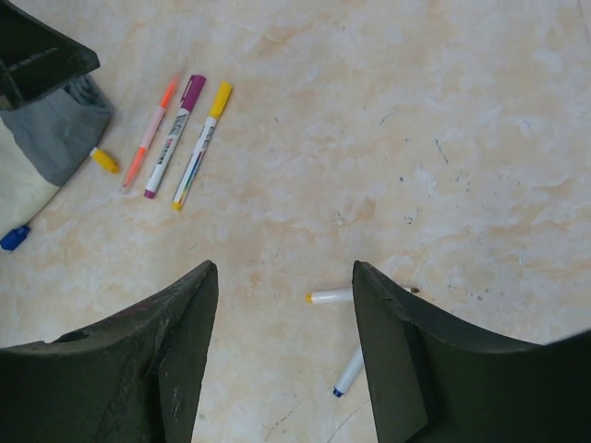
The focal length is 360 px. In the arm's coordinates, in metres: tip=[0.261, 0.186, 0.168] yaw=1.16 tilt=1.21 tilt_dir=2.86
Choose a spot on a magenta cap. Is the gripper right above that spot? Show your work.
Magenta cap: at (196, 83)
Spot straight below the gripper: (349, 306)
Offset right in the image ≈ -0.147 m
Offset up in the image ≈ 0.229 m
Image right, in the arm's axes = (cos(yaw), sin(yaw)) = (cos(1.16), sin(1.16)) = (0.399, 0.917)
Image up, in the arm's axes = (-sin(yaw), cos(yaw)) = (-0.917, 0.399)
Move = offset right × image right + offset up × image up = -0.147 × (0.399, 0.917) + 0.229 × (-0.917, 0.399) = (-0.269, -0.043) m
Target = tip + move = (0.261, 0.186) + (-0.269, -0.043) = (-0.008, 0.143) m
Length of the move = √((-0.269)² + (-0.043)²) = 0.272 m
Lined up (within 0.02 m)? 0.272 ≥ 0.02, so no
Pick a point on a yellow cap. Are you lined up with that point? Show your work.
Yellow cap: at (224, 89)
Spot straight below the gripper: (349, 306)
Offset right in the image ≈ -0.113 m
Offset up in the image ≈ 0.214 m
Image right, in the arm's axes = (cos(yaw), sin(yaw)) = (cos(1.16), sin(1.16)) = (0.399, 0.917)
Image up, in the arm's axes = (-sin(yaw), cos(yaw)) = (-0.917, 0.399)
Move = offset right × image right + offset up × image up = -0.113 × (0.399, 0.917) + 0.214 × (-0.917, 0.399) = (-0.241, -0.018) m
Target = tip + move = (0.261, 0.186) + (-0.241, -0.018) = (0.020, 0.168) m
Length of the move = √((-0.241)² + (-0.018)²) = 0.242 m
Lined up (within 0.02 m)? 0.242 ≥ 0.02, so no
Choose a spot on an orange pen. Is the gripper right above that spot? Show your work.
Orange pen: at (159, 114)
Spot straight below the gripper: (349, 306)
Offset right in the image ≈ -0.193 m
Offset up in the image ≈ 0.204 m
Image right, in the arm's axes = (cos(yaw), sin(yaw)) = (cos(1.16), sin(1.16)) = (0.399, 0.917)
Image up, in the arm's axes = (-sin(yaw), cos(yaw)) = (-0.917, 0.399)
Move = offset right × image right + offset up × image up = -0.193 × (0.399, 0.917) + 0.204 × (-0.917, 0.399) = (-0.264, -0.096) m
Target = tip + move = (0.261, 0.186) + (-0.264, -0.096) = (-0.003, 0.090) m
Length of the move = √((-0.264)² + (-0.096)²) = 0.281 m
Lined up (within 0.02 m)? 0.281 ≥ 0.02, so no
